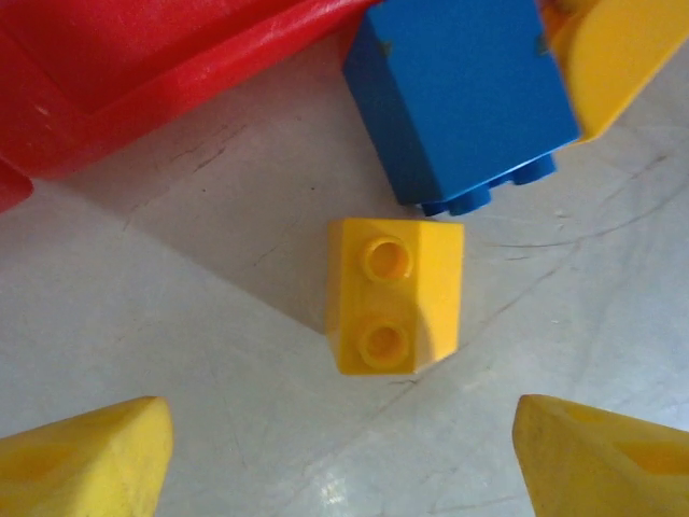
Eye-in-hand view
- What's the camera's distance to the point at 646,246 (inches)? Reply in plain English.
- The point at 646,246 is at a depth of 4.8 inches.
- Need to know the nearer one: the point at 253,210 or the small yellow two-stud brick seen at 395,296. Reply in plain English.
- The point at 253,210 and the small yellow two-stud brick seen at 395,296 differ in depth, and the closer of them is the small yellow two-stud brick seen at 395,296.
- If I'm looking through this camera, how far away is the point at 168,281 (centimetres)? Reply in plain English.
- The camera is separated from the point at 168,281 by 10.6 centimetres.
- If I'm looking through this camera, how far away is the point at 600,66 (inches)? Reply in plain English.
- The camera sees the point at 600,66 at a depth of 3.3 inches.
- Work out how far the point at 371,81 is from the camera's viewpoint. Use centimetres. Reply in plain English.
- The point at 371,81 lies at roughly 8.9 centimetres from the camera.
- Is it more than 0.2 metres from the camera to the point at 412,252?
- Nope
